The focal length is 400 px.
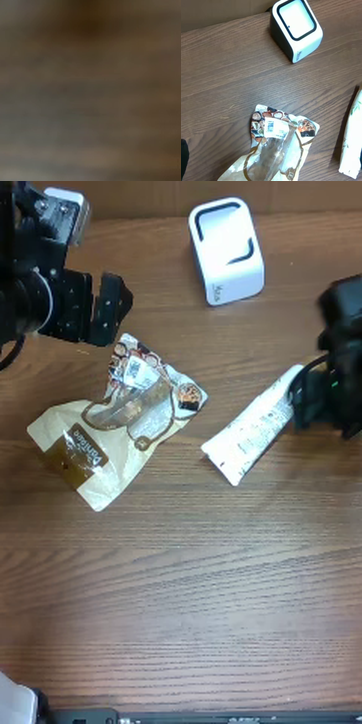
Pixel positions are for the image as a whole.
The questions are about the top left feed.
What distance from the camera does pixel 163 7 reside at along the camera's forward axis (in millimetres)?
114

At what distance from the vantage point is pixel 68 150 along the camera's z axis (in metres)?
0.127

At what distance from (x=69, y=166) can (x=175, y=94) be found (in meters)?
0.038

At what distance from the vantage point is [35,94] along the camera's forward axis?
0.394ft

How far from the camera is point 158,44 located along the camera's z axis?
0.117 m

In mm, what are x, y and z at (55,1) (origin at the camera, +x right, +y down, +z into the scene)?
(-10, -24, 111)

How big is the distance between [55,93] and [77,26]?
21mm

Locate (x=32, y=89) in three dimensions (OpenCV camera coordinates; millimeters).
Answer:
(-17, 0, 120)

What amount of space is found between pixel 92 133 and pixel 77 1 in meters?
0.040

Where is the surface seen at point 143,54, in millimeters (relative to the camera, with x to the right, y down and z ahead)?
(14, -10, 118)

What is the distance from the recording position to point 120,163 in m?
0.129

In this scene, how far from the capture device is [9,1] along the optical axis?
11.0cm

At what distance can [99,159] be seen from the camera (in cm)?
12.9

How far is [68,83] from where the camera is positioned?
119 mm

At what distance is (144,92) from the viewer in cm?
12.2
